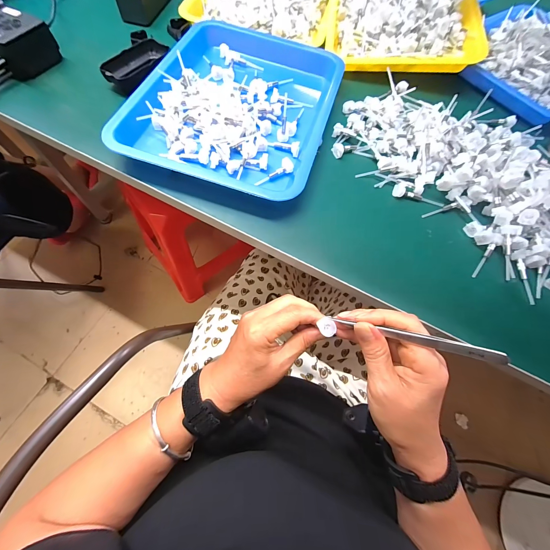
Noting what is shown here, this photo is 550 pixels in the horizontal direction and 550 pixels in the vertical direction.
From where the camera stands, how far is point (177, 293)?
1.047 metres

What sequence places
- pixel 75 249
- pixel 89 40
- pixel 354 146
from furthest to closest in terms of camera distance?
pixel 75 249 → pixel 89 40 → pixel 354 146

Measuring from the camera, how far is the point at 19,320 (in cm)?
94.7

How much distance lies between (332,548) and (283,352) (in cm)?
14.9

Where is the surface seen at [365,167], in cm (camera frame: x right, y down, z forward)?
(13.0, -15.6, 37.0)

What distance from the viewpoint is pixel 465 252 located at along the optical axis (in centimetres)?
32.9

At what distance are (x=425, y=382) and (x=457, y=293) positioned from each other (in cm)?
16.5

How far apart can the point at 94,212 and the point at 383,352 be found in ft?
4.210

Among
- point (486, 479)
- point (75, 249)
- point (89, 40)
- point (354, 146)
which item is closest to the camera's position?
point (354, 146)

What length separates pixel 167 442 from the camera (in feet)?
0.807

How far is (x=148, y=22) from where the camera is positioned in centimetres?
46.1

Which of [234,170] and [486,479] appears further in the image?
[486,479]

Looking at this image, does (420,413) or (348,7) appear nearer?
(420,413)

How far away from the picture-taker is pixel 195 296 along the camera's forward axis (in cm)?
100.1

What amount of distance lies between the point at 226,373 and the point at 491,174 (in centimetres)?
40.2

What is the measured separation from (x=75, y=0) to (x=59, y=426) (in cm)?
77.2

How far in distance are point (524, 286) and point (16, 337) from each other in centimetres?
141.3

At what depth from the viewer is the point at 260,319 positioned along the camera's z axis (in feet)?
0.810

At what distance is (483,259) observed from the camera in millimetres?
325

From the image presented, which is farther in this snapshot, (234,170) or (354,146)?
(354,146)

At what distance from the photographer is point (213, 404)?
0.806ft

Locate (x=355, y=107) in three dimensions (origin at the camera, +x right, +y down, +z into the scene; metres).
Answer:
(0.125, -0.262, 0.397)

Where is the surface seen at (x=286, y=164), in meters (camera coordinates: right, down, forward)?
(0.015, -0.148, 0.339)
